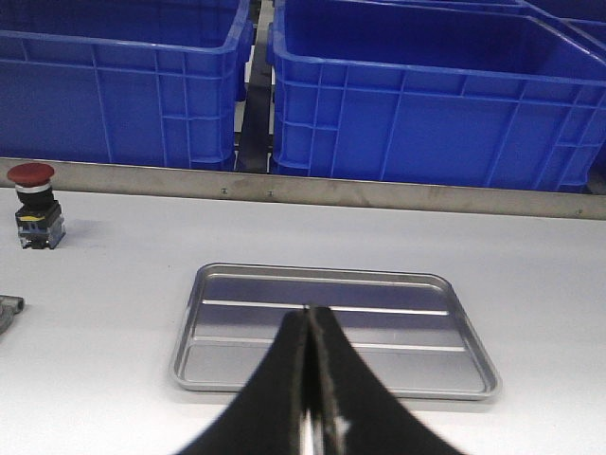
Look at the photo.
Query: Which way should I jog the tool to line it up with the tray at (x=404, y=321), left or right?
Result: right
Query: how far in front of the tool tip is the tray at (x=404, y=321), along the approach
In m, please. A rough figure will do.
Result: 0.25 meters
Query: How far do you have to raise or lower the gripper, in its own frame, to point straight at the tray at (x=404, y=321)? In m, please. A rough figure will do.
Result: 0.16 meters down
